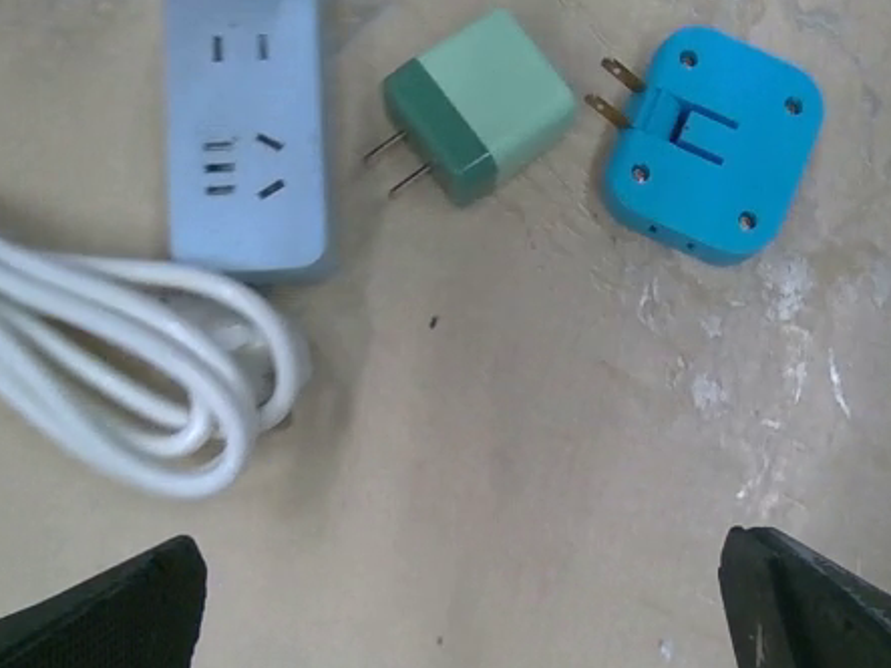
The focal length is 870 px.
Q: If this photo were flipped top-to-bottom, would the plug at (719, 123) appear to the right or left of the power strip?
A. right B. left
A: A. right
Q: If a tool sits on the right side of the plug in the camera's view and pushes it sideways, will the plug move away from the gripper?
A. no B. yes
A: A. no
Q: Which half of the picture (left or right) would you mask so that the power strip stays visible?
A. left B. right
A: B. right
